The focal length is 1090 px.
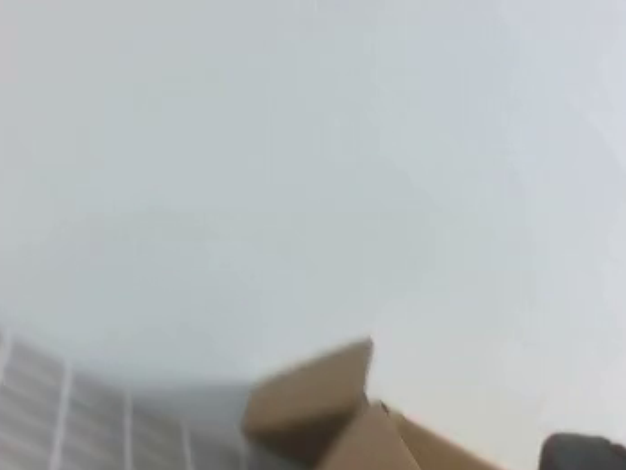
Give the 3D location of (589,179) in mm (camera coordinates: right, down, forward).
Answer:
(187, -37, 774)

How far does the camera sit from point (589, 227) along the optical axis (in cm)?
78.6

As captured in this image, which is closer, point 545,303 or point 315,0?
point 315,0

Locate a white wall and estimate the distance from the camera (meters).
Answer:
[186,74], 0.710 meters

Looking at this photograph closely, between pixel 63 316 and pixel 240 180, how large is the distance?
0.156m

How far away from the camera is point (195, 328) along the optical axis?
2.520 ft

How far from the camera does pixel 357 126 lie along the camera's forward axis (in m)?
0.738

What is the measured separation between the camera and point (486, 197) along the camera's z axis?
768mm

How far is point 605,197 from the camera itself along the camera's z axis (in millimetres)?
780

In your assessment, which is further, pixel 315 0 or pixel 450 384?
pixel 450 384

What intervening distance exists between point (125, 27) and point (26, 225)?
148 mm

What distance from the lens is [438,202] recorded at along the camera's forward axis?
76.4cm

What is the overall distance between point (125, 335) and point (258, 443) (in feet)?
0.401

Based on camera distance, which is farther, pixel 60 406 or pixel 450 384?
pixel 450 384

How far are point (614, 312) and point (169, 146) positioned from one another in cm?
34.2

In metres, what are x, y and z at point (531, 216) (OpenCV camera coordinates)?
(0.150, -0.012, 0.777)

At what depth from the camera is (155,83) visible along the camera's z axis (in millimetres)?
709

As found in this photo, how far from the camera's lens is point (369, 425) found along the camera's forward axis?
595mm
